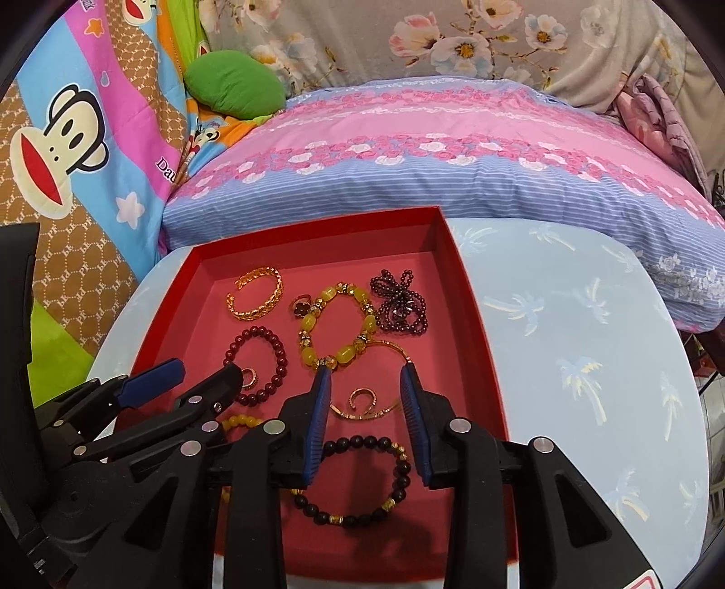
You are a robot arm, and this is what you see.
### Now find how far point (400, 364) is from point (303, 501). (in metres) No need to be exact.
0.11 m

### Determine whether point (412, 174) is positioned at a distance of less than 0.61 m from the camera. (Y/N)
Y

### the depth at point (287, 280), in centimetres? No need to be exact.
25 cm

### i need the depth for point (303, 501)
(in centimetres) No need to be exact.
13 cm

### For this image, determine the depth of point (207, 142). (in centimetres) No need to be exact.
49 cm

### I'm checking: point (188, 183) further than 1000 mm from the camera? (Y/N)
N

